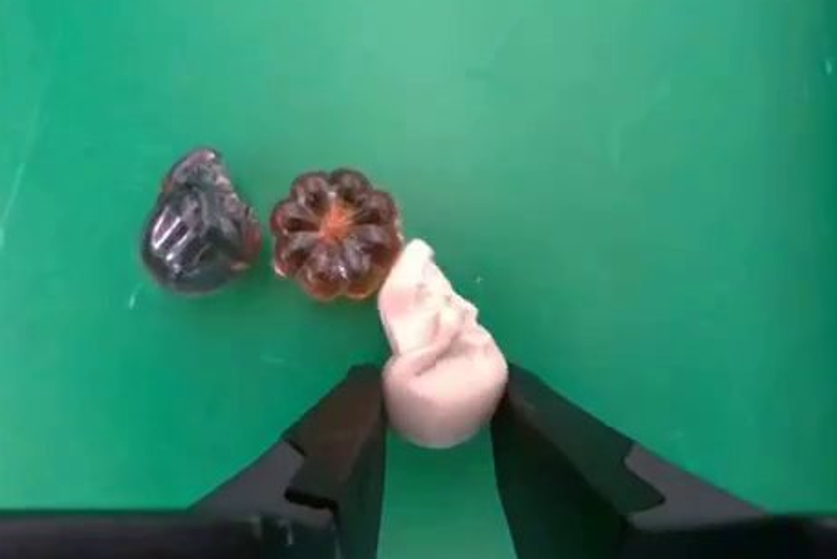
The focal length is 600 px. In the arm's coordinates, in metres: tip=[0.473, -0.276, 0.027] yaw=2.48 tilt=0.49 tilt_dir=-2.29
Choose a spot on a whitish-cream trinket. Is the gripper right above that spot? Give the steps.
Whitish-cream trinket: at (436, 352)
Going straight down, the gripper lands at: (442, 390)
Gap right in the image ≈ -0.003 m
Gap up in the image ≈ 0.007 m
Image right, in the arm's axes = (cos(yaw), sin(yaw)) = (cos(2.48), sin(2.48)) = (-0.789, 0.614)
Image up, in the arm's axes = (-sin(yaw), cos(yaw)) = (-0.614, -0.789)
Move = gap right · image right + gap up · image up = -0.003 · (-0.789, 0.614) + 0.007 · (-0.614, -0.789) = (-0.002, -0.007) m
New position = tip + move = (0.473, -0.276) + (-0.002, -0.007) = (0.471, -0.283) m
Length of the move = √((-0.002)² + (-0.007)²) = 0.007 m
Lined up (within 0.02 m)? 0.007 < 0.02, so yes
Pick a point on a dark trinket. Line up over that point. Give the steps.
Dark trinket: at (202, 226)
Going straight down, the gripper lands at: (442, 390)
Gap right in the image ≈ -0.041 m
Gap up in the image ≈ 0.028 m
Image right, in the arm's axes = (cos(yaw), sin(yaw)) = (cos(2.48), sin(2.48)) = (-0.789, 0.614)
Image up, in the arm's axes = (-sin(yaw), cos(yaw)) = (-0.614, -0.789)
Move = gap right · image right + gap up · image up = -0.041 · (-0.789, 0.614) + 0.028 · (-0.614, -0.789) = (0.015, -0.047) m
New position = tip + move = (0.473, -0.276) + (0.015, -0.047) = (0.488, -0.323) m
Length of the move = √(0.015² + (-0.047)²) = 0.049 m
Lined up before moving (within 0.02 m)? 0.049 ≥ 0.02, so no
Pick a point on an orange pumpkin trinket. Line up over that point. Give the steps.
Orange pumpkin trinket: at (334, 235)
Going straight down, the gripper lands at: (442, 390)
Gap right in the image ≈ -0.019 m
Gap up in the image ≈ 0.027 m
Image right, in the arm's axes = (cos(yaw), sin(yaw)) = (cos(2.48), sin(2.48)) = (-0.789, 0.614)
Image up, in the arm's axes = (-sin(yaw), cos(yaw)) = (-0.614, -0.789)
Move = gap right · image right + gap up · image up = -0.019 · (-0.789, 0.614) + 0.027 · (-0.614, -0.789) = (-0.002, -0.033) m
New position = tip + move = (0.473, -0.276) + (-0.002, -0.033) = (0.471, -0.309) m
Length of the move = √((-0.002)² + (-0.033)²) = 0.033 m
Lined up before moving (within 0.02 m)? 0.033 ≥ 0.02, so no
